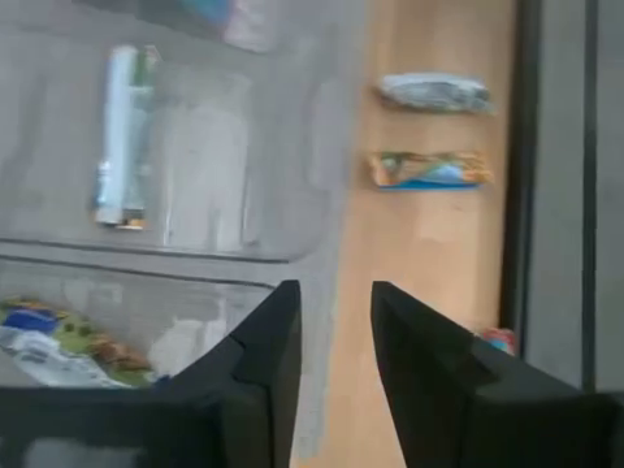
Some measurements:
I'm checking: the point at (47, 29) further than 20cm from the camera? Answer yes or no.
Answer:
yes
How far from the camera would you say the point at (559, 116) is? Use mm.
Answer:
1593mm
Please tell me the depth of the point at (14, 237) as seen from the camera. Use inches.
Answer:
9.6in
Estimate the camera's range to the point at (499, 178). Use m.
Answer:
0.426m
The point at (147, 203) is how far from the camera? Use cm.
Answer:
28.7cm
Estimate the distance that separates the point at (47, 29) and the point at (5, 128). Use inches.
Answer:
3.1in
